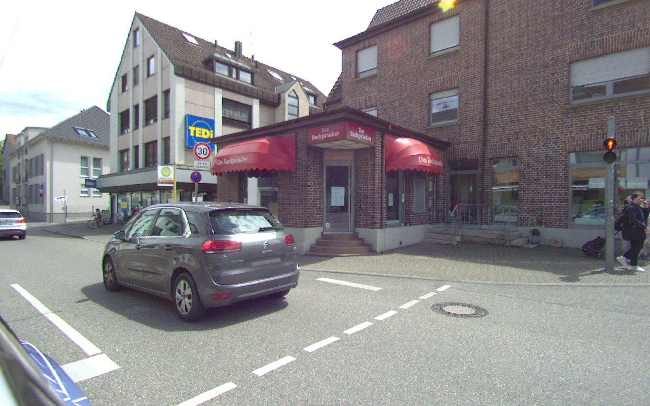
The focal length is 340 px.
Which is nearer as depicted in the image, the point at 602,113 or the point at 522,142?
the point at 602,113

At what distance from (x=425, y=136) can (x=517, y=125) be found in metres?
3.39

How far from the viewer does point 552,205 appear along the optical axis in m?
11.5

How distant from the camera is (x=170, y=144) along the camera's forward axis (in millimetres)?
21630

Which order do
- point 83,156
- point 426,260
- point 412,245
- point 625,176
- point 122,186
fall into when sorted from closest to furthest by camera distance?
point 426,260, point 412,245, point 625,176, point 122,186, point 83,156

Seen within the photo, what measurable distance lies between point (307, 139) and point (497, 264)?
236 inches

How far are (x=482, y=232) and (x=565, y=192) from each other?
292 centimetres

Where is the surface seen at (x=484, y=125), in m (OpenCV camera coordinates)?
(6.33, -2.87, 12.96)

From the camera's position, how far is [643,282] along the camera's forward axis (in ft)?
21.1

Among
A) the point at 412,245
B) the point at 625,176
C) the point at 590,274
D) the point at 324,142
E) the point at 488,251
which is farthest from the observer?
the point at 625,176

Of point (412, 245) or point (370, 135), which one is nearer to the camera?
point (370, 135)

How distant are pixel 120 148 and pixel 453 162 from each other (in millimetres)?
25846

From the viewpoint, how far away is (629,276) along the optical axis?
6876 millimetres

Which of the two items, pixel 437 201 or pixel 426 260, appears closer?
pixel 426 260

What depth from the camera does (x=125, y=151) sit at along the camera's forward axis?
89.8 ft

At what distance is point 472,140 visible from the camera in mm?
13246

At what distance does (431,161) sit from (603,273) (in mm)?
5210

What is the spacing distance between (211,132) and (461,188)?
638 inches

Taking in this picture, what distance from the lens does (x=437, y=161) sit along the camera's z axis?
11216 millimetres

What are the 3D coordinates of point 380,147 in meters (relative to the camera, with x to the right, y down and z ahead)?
(1.88, -1.65, 10.44)

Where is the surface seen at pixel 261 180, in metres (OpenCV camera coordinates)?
(-2.38, -0.86, 13.79)

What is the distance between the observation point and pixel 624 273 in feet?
23.5

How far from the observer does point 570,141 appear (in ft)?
36.7
